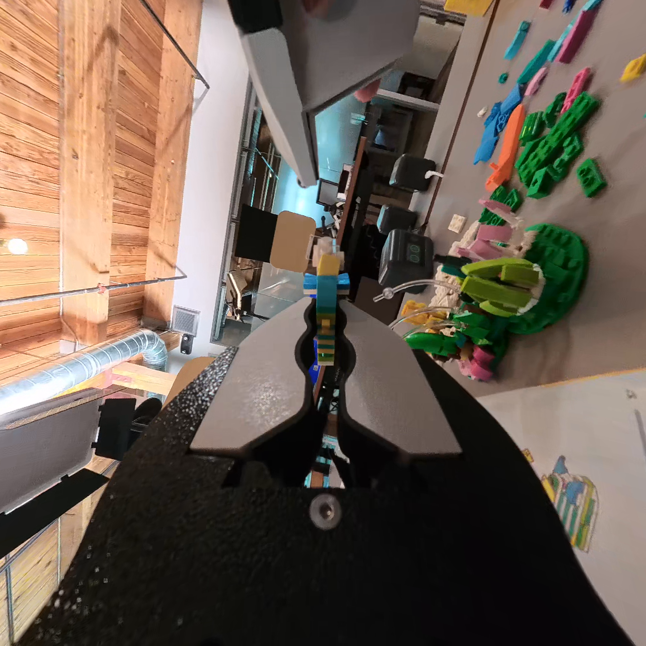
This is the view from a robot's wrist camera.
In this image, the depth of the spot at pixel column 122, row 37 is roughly 2.7 m.
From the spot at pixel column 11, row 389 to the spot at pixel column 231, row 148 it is 3.4 m.
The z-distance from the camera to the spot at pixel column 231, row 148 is 3.6 m.
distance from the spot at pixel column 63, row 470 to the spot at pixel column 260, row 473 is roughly 0.9 m
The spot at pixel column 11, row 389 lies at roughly 1.8 m from the camera.
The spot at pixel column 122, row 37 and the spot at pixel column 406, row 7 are 4.3 m apart.
